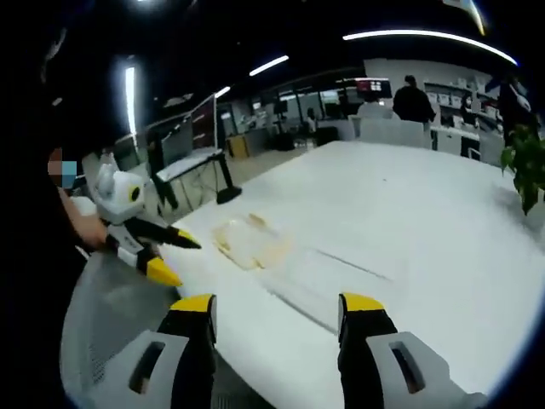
What's the length of the vector from the spot at (321,205) to the lid located at (249,240)? Tell me briefly.
Roughly 20.0 cm in a straight line.
distance the spot at (369,318) and the spot at (272,274)
Tell me briefly.
About 23.3 cm apart.
Work out how far the lid located at (249,240) is from the camera's viewpoint. Tell me briefly.
Roughly 38.3 cm from the viewpoint.
Identify the one closer to the camera: the spot at (278,233) or the spot at (272,274). Tell me briefly.
The spot at (272,274), by the look of it.
What's the camera depth reading for the spot at (261,262)? Tell me briefly.
Somewhere near 31.4 cm.
Please report the distance between the lens and the spot at (321,205). Tell me briefly.
Around 44.5 cm.
Do you think the spot at (243,254) or the spot at (369,318) is closer to the camera? Answer in a sentence.
The nearer one is the spot at (369,318).
